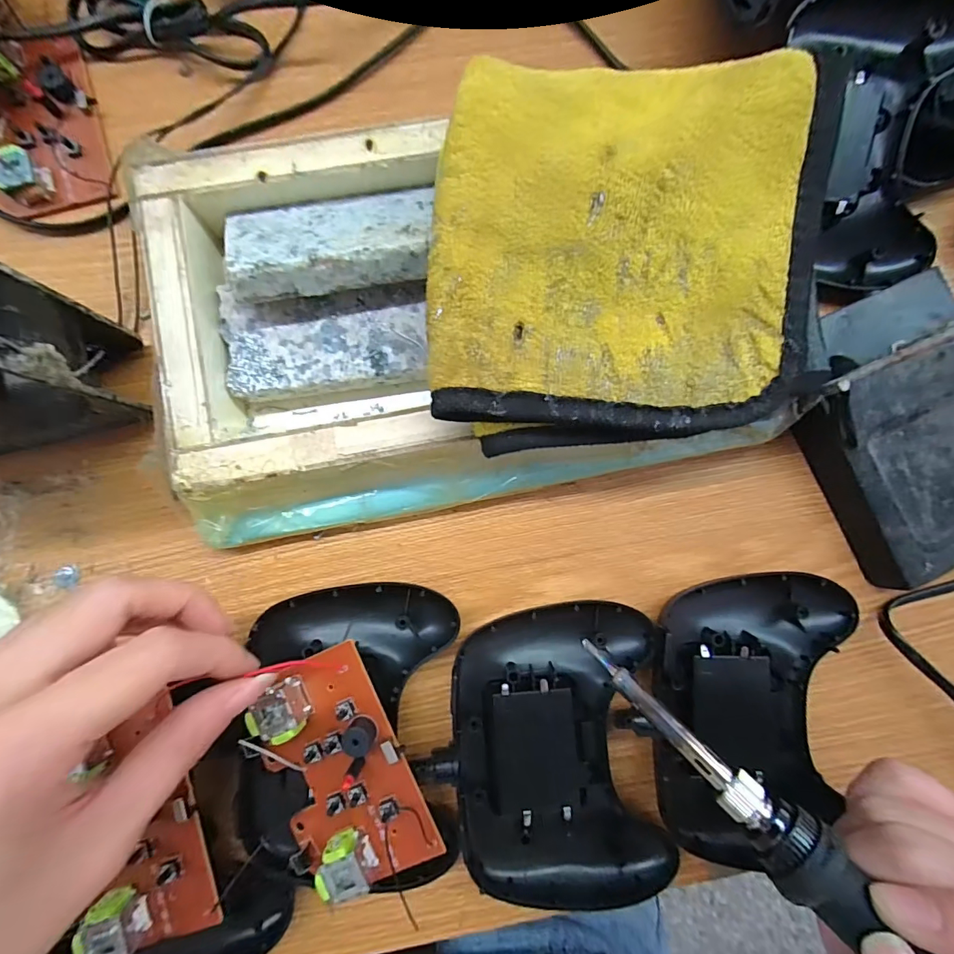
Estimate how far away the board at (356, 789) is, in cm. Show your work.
Endpoints: (283, 663), (383, 881)
Physical span: about 9.6 cm
Span in the image = sqrt((383 - 283)^2 + (881 - 663)^2) = 240 px
Focal length: about 450 px
Distance = focal length * physical span / span in the image = 450 * 9.6 / 240 = 18.0 cm
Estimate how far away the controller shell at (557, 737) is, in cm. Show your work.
Endpoints: (565, 602), (565, 910)
Physical span: about 13.8 cm
Span in the image = 910 - 602 = 308 px
Distance = focal length * physical span / span in the image = 450 * 13.8 / 308 = 20.2 cm
